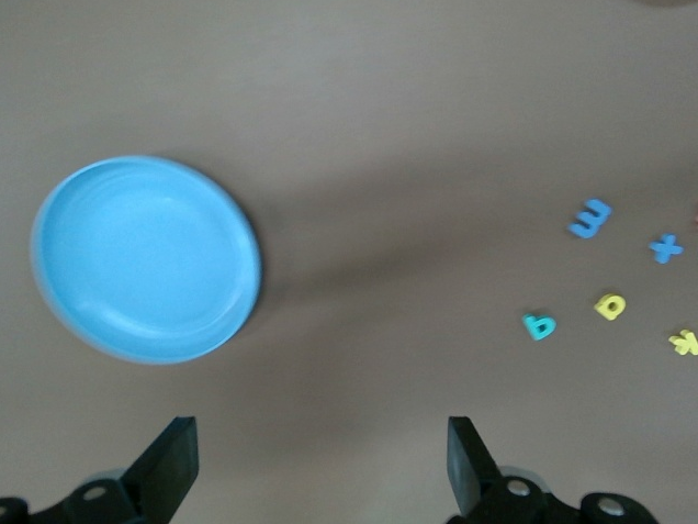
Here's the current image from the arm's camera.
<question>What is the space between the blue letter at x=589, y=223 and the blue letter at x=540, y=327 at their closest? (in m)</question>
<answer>Approximately 0.09m.</answer>
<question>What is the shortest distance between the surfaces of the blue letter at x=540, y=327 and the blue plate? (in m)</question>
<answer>Approximately 0.27m.</answer>
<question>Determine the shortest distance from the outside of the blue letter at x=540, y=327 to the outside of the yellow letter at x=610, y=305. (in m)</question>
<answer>Approximately 0.05m.</answer>
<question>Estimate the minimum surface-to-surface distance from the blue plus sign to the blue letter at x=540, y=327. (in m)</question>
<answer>Approximately 0.12m.</answer>
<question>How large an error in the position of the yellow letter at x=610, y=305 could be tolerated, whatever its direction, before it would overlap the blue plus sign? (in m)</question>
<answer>Approximately 0.05m.</answer>
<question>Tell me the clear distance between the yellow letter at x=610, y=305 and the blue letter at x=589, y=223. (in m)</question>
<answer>Approximately 0.07m.</answer>
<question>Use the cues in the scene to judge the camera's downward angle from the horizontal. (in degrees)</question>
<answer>Approximately 72°.</answer>
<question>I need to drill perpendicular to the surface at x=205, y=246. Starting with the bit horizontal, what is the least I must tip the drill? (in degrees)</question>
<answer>Approximately 89°.</answer>
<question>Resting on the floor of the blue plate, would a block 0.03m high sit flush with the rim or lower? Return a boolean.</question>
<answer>False</answer>
